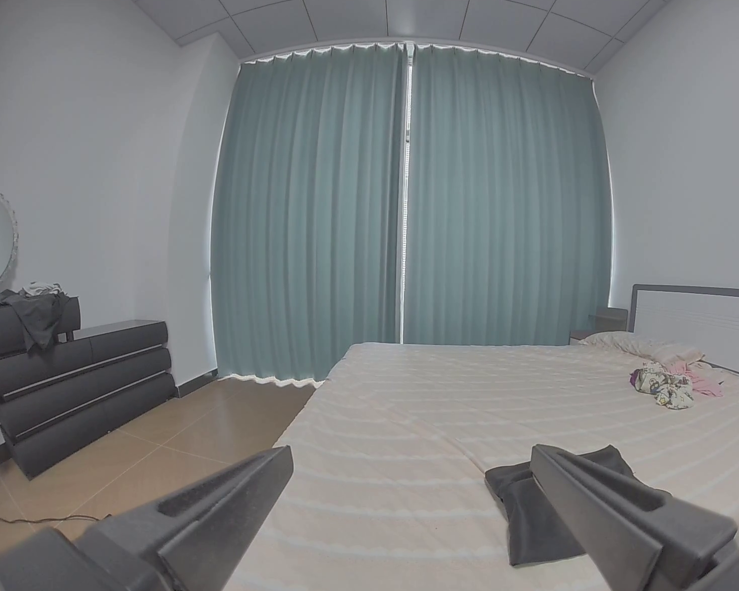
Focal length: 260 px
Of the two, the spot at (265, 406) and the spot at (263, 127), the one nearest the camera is the spot at (265, 406).
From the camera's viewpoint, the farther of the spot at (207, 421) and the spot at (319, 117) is the spot at (319, 117).
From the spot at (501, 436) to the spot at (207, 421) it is 1.6 m.
